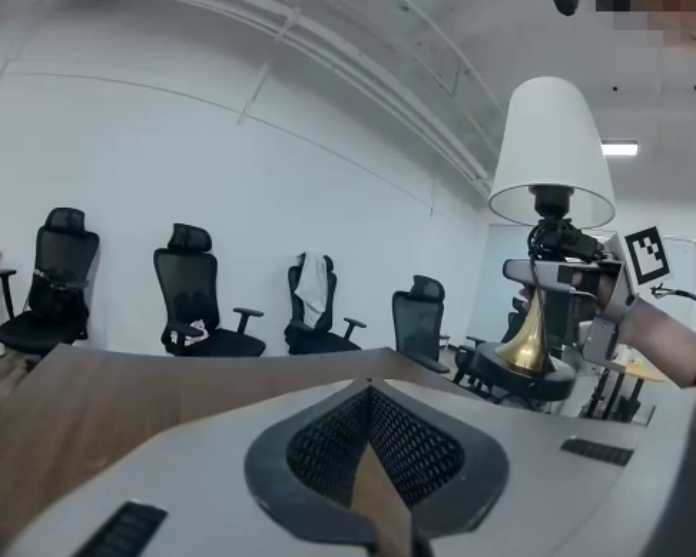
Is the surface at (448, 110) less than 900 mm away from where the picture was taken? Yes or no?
No
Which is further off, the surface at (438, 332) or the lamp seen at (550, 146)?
The surface at (438, 332)
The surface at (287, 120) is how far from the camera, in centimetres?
164.9 cm
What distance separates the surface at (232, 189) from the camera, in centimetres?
154.2 cm
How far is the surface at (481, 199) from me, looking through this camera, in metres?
3.415 m
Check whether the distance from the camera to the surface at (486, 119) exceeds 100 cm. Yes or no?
Yes
